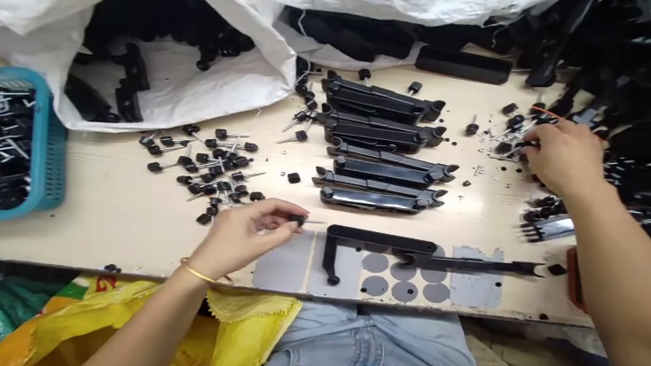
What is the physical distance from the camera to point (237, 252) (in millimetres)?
236

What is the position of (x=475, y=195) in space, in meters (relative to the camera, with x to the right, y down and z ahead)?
(0.203, 0.023, 0.372)

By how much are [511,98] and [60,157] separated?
2.054ft

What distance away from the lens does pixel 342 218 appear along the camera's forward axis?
0.36m

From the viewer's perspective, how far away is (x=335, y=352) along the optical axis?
0.29m

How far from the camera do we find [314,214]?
1.211 feet

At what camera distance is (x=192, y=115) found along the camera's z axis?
1.294 feet

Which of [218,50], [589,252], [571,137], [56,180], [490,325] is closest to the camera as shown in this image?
[589,252]

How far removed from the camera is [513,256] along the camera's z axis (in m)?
0.34

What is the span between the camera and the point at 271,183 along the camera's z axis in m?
0.39

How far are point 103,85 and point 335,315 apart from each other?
0.55 meters

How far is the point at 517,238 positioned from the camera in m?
0.35

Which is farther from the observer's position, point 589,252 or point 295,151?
point 295,151

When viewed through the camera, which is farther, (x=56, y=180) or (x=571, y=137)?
(x=56, y=180)

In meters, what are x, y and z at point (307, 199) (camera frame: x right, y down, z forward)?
(-0.025, 0.031, 0.378)

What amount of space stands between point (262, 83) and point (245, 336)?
1.443 feet

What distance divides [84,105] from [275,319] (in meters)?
0.45

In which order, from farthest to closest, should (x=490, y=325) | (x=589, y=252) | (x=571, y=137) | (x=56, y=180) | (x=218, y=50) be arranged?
(x=490, y=325), (x=218, y=50), (x=56, y=180), (x=571, y=137), (x=589, y=252)

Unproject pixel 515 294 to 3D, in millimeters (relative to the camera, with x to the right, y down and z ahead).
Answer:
(244, 187, 324)

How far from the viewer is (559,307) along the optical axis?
318 millimetres

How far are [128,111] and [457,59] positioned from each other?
1.501 feet

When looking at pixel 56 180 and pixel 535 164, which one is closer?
pixel 535 164

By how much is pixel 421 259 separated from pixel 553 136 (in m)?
0.23
